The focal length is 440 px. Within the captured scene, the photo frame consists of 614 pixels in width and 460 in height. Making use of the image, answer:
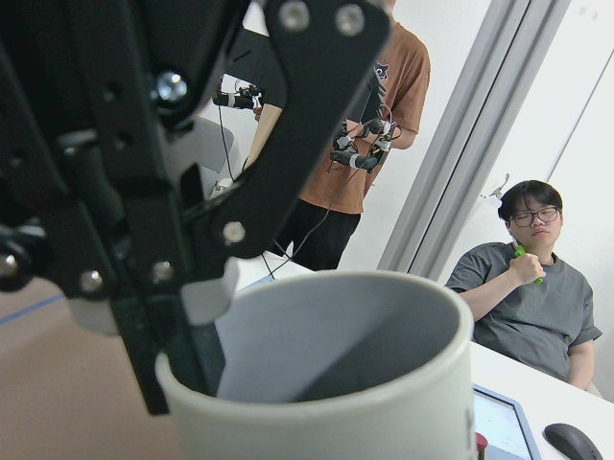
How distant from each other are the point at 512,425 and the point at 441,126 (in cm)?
64.4

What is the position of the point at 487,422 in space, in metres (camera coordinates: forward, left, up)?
(0.787, -0.319, -0.344)

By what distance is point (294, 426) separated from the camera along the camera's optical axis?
8.2 cm

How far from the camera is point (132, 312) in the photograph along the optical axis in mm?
106

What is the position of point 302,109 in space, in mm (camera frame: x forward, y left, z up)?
(88, 1, 24)

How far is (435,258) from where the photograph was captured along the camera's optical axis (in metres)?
0.441

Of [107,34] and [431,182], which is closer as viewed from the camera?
[107,34]

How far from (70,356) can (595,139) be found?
7.597ft

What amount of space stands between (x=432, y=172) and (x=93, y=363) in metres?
0.421

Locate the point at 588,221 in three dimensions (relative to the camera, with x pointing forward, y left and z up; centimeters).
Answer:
(215.2, -136.2, 3.2)

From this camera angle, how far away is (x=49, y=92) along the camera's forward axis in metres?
0.088

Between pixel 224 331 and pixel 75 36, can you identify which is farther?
pixel 224 331

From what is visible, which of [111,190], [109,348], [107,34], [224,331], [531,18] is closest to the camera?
[107,34]

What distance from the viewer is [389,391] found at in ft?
0.280

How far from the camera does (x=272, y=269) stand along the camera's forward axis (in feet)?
3.782

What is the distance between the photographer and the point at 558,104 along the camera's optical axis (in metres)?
2.071

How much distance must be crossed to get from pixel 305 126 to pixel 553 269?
1668mm

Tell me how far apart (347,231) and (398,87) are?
1.704ft

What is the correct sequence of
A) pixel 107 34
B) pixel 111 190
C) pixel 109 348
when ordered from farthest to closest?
1. pixel 109 348
2. pixel 111 190
3. pixel 107 34

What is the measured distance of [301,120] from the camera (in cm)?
8.9

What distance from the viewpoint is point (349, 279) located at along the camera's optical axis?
0.505 ft

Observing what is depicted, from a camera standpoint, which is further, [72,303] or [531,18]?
[531,18]

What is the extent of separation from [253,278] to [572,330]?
1.081 meters
